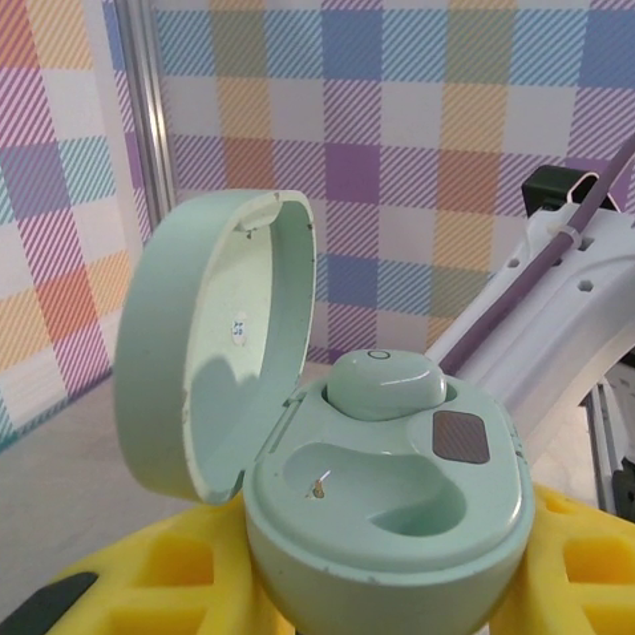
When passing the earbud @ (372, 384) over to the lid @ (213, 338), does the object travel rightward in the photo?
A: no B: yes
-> A
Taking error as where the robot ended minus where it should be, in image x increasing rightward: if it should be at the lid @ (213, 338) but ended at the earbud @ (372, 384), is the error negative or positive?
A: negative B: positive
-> B
